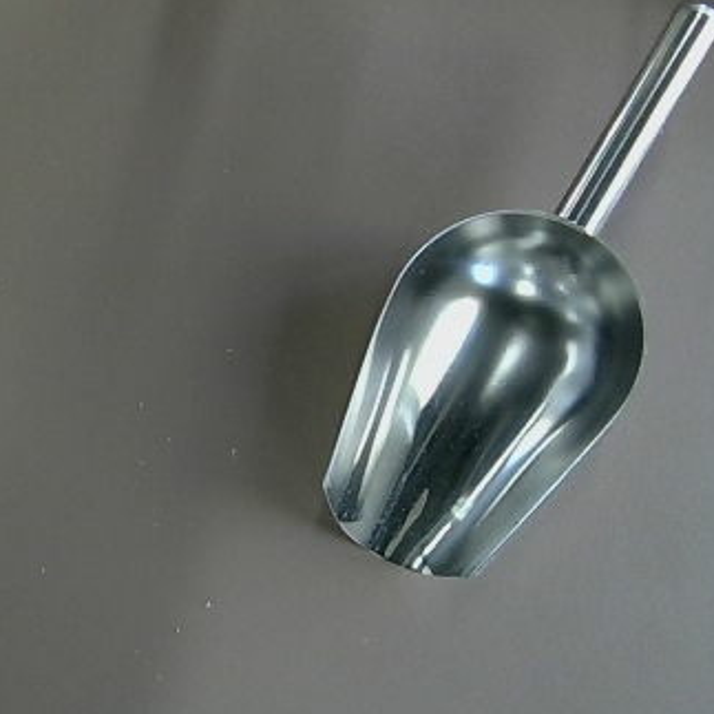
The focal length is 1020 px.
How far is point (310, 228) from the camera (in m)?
0.439
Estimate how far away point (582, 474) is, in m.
0.423
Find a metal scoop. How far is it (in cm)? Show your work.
Location: (502, 357)
Edges: (399, 562), (676, 9)
Apparent span = √((676 - 399)² + (562 - 9)²) = 618 px
True span ≈ 23.7 cm
Distance = focal length · true span / apparent span = 1020 · 23.7 / 618 = 39.1 cm
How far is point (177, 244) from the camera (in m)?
0.441
